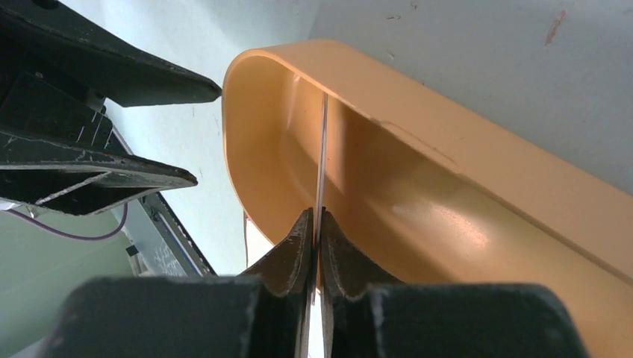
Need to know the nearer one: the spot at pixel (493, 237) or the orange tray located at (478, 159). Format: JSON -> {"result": "orange tray located at (478, 159)"}
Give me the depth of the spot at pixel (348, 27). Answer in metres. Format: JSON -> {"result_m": 0.137}
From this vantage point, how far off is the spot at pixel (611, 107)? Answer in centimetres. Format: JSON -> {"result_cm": 8.8}
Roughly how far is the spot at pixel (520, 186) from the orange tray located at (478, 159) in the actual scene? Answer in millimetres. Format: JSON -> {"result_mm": 12}
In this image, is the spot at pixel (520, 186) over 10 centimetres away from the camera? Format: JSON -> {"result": false}
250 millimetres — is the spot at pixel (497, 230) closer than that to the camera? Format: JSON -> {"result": true}
